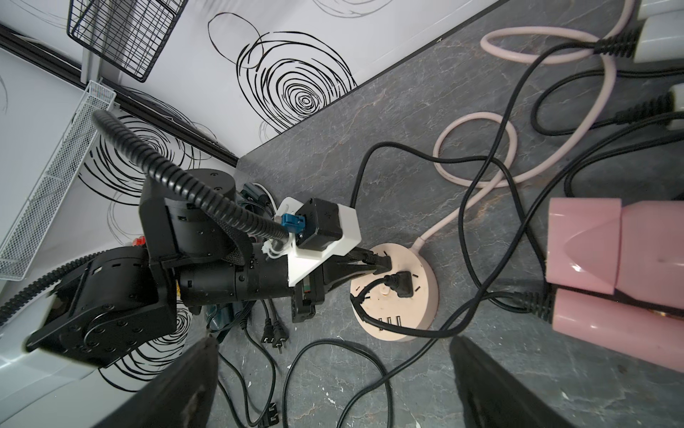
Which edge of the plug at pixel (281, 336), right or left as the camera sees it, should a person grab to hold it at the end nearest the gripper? Right
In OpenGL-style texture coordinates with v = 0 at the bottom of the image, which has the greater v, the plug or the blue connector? The blue connector
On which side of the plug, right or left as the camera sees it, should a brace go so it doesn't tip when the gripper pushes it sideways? Left
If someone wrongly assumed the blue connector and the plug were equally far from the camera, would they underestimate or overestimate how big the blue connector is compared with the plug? Overestimate
